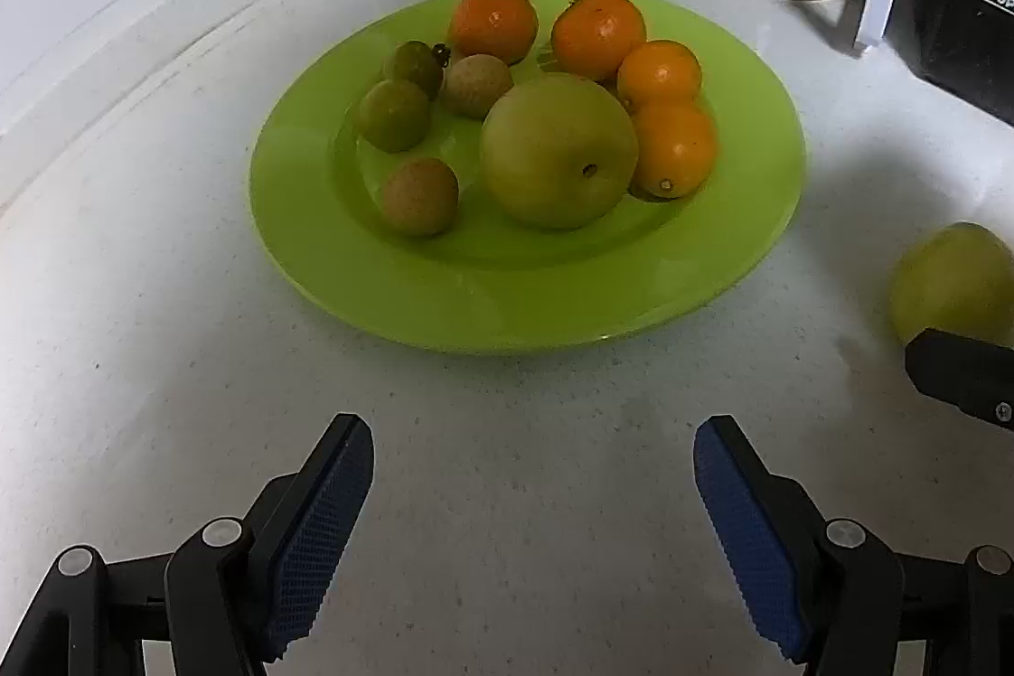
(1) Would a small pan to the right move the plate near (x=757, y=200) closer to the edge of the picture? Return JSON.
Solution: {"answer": "no"}
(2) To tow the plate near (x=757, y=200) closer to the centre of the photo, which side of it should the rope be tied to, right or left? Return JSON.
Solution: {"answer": "left"}
